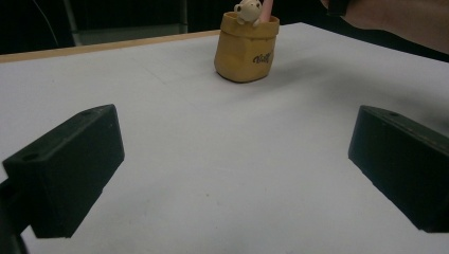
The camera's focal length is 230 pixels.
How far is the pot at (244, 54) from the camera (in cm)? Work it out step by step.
Physical size ≈ 7.2 cm
Edges: (239, 81), (250, 23)
Size in the image = √((250 − 239)² + (81 − 23)²) = 59 px
Distance = focal length × physical size / size in the image = 230 × 7.2 / 59 = 28.1 cm
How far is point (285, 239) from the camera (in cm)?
13.9
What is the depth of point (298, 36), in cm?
55.1
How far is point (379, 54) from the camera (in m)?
0.49
